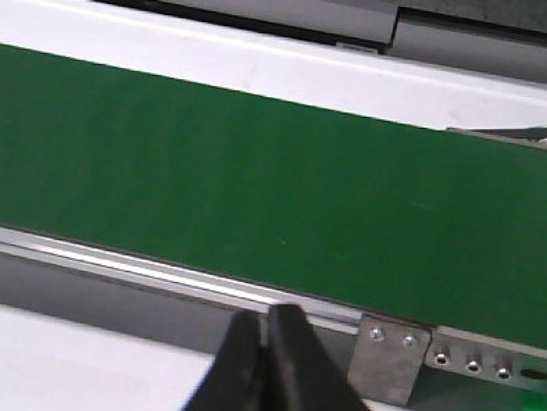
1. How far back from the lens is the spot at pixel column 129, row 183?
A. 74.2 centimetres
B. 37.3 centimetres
B
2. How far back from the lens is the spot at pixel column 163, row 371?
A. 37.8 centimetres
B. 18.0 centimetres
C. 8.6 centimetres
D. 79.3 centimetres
A
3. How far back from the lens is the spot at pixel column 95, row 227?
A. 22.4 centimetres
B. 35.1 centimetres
B
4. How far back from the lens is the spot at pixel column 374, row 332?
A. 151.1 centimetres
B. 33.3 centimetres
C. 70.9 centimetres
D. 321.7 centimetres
B
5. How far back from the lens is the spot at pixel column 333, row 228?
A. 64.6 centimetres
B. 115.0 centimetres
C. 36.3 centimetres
C
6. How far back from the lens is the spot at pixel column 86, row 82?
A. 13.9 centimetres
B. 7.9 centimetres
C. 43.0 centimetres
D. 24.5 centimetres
C
